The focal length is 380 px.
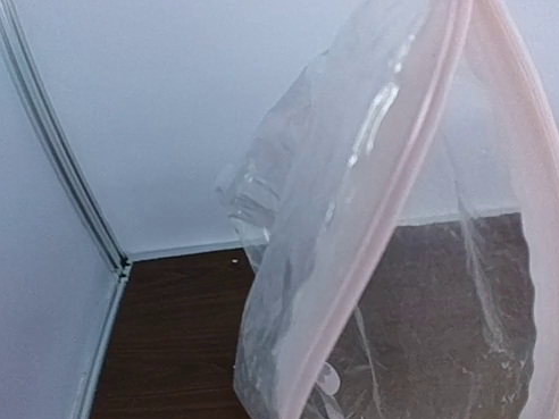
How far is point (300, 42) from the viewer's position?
499 millimetres

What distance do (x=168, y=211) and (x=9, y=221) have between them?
0.280 meters

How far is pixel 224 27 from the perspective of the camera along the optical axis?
484mm

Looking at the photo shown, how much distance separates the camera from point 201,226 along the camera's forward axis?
2.216ft

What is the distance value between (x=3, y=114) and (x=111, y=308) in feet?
1.189

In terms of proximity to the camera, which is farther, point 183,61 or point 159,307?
point 159,307

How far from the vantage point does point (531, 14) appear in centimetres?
45.2

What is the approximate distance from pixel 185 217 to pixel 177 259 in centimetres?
7.8

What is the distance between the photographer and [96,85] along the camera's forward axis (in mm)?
519

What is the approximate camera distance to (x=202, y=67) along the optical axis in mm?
516

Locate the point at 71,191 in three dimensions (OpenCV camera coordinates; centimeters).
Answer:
(-36.1, -3.8, 59.7)

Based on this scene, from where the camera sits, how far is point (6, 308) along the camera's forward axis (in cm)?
39.6

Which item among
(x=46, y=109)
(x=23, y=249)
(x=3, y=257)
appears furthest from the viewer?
(x=46, y=109)

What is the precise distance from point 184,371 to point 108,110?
1.334ft

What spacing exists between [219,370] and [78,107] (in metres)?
0.452

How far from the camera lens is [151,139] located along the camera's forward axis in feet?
1.889

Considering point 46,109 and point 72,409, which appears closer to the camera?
point 72,409

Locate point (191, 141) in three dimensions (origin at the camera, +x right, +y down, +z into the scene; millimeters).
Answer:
(-137, -108, 581)

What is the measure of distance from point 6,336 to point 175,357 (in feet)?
0.786

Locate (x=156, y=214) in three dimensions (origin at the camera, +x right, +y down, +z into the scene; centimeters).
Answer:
(-22.0, 0.6, 65.9)

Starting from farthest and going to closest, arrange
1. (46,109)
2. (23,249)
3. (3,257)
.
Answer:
(46,109) → (23,249) → (3,257)

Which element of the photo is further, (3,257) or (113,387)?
(113,387)

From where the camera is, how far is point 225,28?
0.485 m
